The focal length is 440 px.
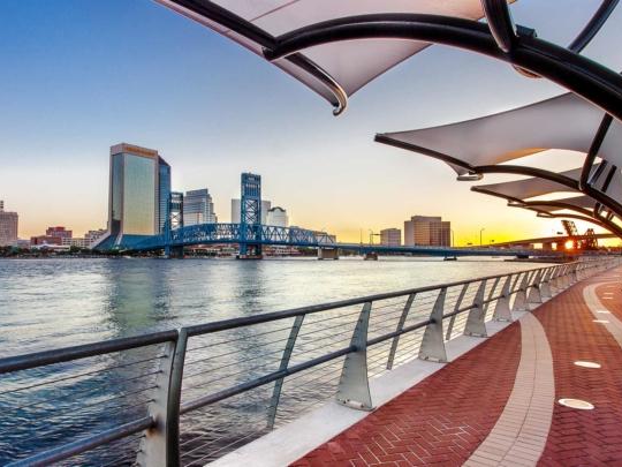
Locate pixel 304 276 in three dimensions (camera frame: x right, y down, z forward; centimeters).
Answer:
(-90, 596, 6084)

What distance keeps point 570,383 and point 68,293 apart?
39.2m

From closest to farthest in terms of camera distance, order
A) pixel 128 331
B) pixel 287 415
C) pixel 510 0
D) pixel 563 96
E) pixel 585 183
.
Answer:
pixel 510 0
pixel 287 415
pixel 563 96
pixel 585 183
pixel 128 331

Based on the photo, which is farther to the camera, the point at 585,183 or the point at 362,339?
the point at 585,183

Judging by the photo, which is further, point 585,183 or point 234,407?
point 585,183

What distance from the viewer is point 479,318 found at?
8.46 metres

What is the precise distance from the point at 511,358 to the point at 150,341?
6111mm

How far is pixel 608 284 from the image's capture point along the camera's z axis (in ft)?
73.7

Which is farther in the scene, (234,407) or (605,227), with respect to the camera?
(605,227)

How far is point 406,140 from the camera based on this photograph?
36.9ft

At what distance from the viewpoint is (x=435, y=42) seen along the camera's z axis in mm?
4496

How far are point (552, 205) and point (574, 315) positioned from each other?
11.3m

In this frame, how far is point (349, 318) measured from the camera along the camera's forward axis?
68.4 feet

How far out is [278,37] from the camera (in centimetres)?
517

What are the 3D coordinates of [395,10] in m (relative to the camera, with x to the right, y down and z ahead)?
(0.98, -2.58, 5.06)

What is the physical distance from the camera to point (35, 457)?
6.24ft

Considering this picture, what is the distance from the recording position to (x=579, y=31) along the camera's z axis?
5.48m

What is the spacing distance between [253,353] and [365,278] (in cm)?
4391

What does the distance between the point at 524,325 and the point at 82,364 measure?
1201 centimetres

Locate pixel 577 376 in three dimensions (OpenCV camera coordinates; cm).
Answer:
(356, 191, 586)

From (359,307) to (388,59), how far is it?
66.1 feet

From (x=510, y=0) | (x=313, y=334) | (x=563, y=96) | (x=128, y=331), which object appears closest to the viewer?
(x=510, y=0)

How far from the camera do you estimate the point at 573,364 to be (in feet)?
21.1
